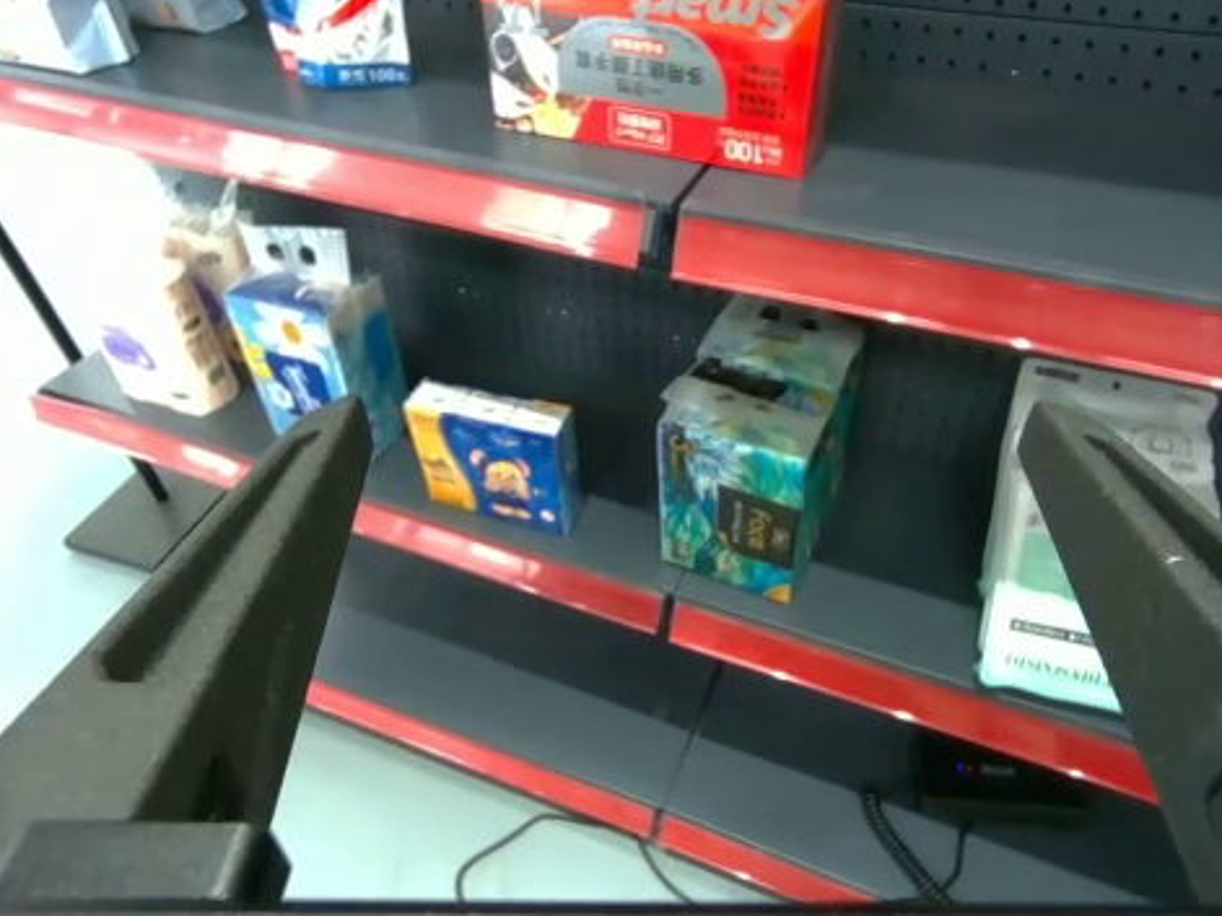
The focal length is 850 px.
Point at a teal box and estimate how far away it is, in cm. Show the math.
Location: (312, 328)
Endpoints: (254, 381), (394, 345)
Apparent size = √((394 − 254)² + (381 − 345)²) = 145 px
Real size ≈ 15.0 cm
Distance = focal length × real size ÷ apparent size = 850 × 15.0 ÷ 145 = 87.9 cm
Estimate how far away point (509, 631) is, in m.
1.174
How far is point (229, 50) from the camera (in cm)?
73.1
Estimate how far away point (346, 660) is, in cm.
114.1
